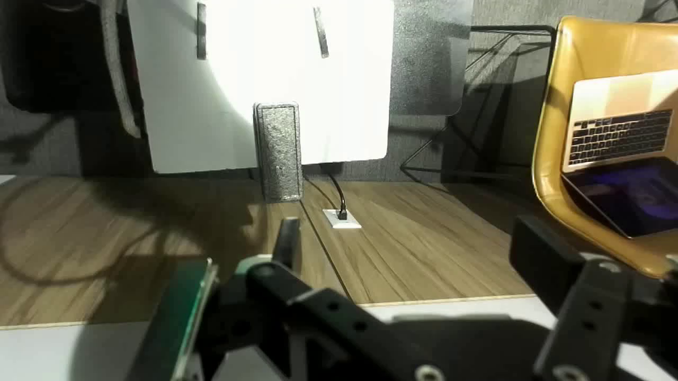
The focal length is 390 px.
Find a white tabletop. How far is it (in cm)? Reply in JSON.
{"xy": [344, 106], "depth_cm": 49.0}
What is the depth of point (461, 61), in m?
0.582
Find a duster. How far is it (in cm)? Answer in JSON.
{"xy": [280, 153], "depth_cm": 47.1}
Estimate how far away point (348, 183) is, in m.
1.564
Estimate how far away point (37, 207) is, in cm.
104.8
